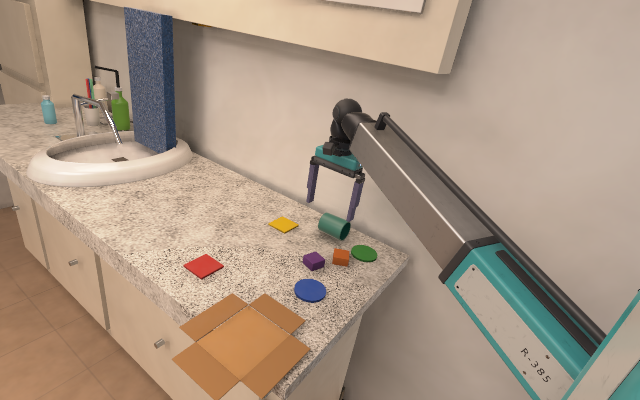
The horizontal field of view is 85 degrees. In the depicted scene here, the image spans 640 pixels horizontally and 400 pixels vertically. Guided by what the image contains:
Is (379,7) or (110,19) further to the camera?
(110,19)

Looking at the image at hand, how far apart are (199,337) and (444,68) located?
89.9 cm

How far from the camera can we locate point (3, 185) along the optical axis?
259.1cm

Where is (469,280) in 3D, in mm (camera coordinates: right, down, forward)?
(231, 124, 542)

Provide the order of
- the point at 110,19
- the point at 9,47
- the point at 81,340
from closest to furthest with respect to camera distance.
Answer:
the point at 81,340 → the point at 110,19 → the point at 9,47

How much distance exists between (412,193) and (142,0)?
1.509 meters

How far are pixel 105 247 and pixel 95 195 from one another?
12.41 inches

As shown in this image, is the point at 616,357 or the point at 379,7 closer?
the point at 616,357

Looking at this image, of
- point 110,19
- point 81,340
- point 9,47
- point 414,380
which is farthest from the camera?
point 9,47

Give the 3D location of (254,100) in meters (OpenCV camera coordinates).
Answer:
(-0.276, -0.419, 1.479)

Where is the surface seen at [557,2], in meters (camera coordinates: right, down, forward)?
(0.565, -0.470, 0.835)

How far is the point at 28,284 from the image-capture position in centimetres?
203.1

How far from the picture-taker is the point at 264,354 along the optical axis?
2.533ft

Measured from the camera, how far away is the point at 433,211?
607mm

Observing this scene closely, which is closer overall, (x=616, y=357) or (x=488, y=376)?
(x=616, y=357)

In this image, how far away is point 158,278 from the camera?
0.938m

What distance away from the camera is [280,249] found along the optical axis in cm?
114.2

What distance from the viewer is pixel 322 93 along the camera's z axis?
4.195 ft

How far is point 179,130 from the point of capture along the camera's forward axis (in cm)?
184.2

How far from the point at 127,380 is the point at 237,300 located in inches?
44.92

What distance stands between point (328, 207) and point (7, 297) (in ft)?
6.210

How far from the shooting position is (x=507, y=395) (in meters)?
1.199

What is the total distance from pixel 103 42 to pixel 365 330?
6.949 ft
